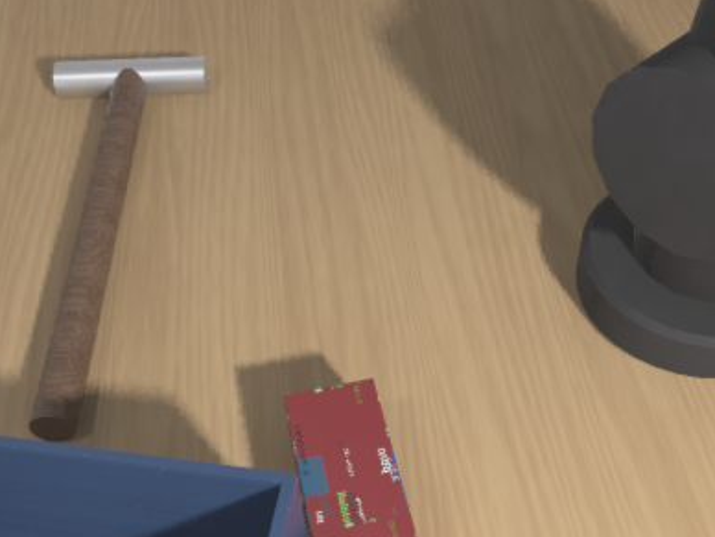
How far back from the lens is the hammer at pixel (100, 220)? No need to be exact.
24 inches
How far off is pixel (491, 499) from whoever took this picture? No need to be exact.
20 inches
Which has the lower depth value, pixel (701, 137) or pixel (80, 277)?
Pixel (701, 137)
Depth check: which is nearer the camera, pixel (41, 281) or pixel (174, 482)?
Pixel (174, 482)
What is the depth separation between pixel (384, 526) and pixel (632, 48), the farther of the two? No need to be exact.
12 inches
